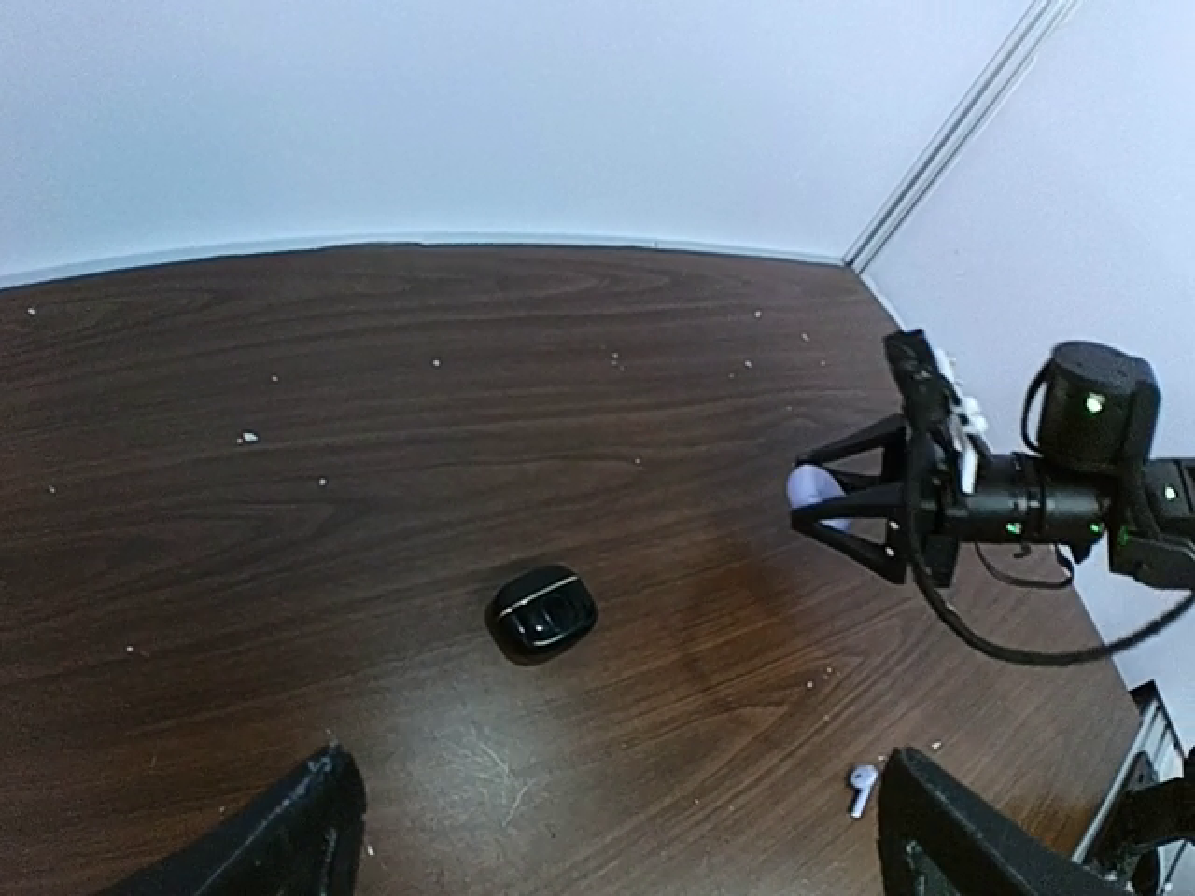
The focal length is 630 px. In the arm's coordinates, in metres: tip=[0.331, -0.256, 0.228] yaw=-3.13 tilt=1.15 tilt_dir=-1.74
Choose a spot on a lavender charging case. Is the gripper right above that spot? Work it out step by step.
Lavender charging case: pixel (811, 486)
Spot straight below the gripper: (443, 851)
Error right in the image ≈ 0.186 m
Error up in the image ≈ 0.217 m
Image right, in the arm's axes = (cos(yaw), sin(yaw)) = (cos(-3.13), sin(-3.13)) = (-1.000, -0.012)
Image up, in the arm's axes = (-sin(yaw), cos(yaw)) = (0.012, -1.000)
Move = error right × image right + error up × image up = 0.186 × (-1.000, -0.012) + 0.217 × (0.012, -1.000) = (-0.183, -0.219) m
New position = tip + move = (0.331, -0.256) + (-0.183, -0.219) = (0.148, -0.475) m
Distance to move = √((-0.183)² + (-0.219)²) = 0.285 m
Lined up (within 0.02 m)? 0.285 ≥ 0.02, so no
